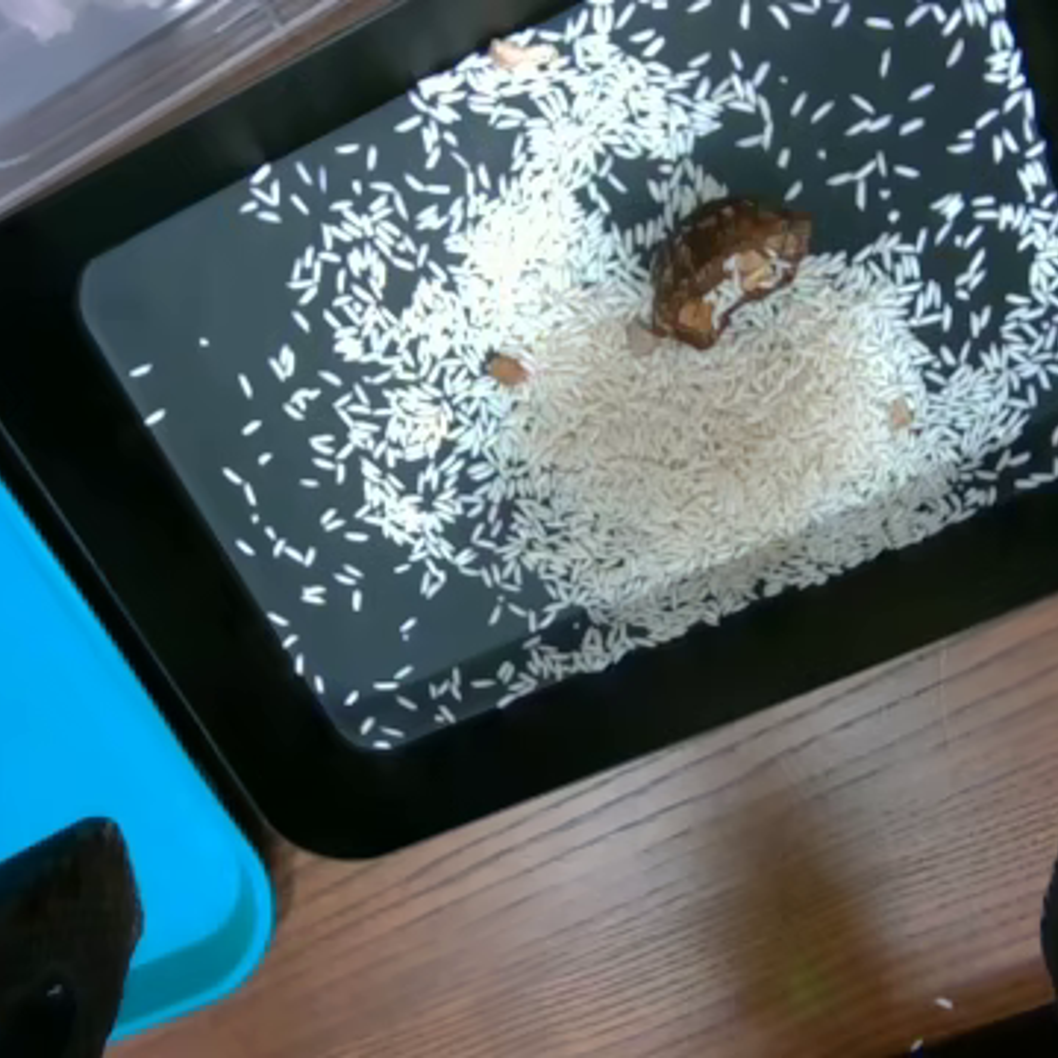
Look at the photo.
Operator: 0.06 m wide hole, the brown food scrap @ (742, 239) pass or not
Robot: Yep
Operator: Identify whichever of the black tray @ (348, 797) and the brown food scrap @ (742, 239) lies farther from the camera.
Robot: black tray
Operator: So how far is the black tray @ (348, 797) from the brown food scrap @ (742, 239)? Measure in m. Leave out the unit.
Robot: 0.19
